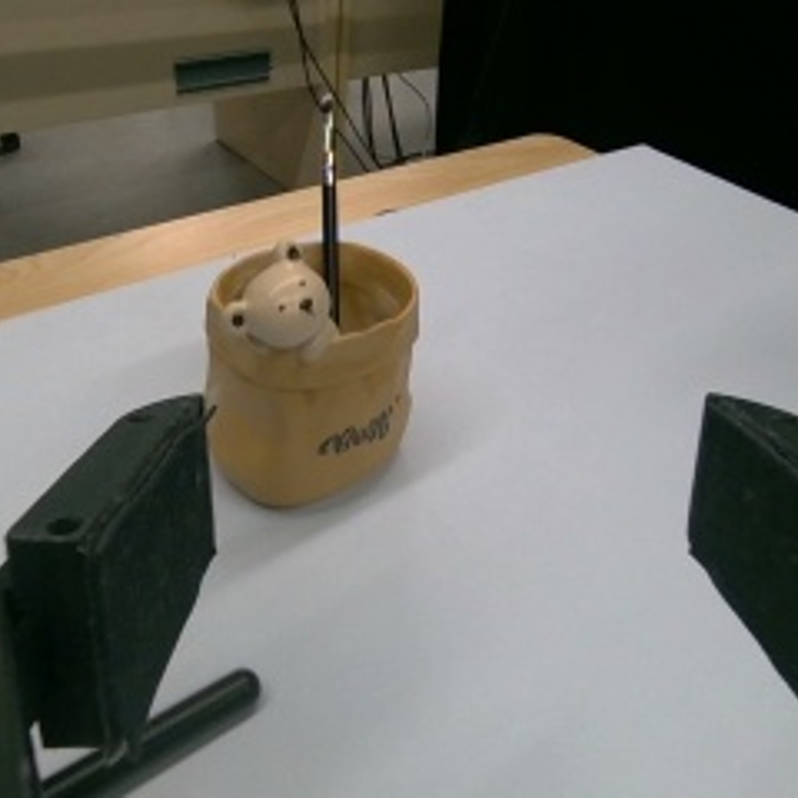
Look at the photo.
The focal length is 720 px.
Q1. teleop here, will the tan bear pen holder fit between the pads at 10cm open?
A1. Yes

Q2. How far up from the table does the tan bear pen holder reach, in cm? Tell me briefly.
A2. It's 10.1cm tall.

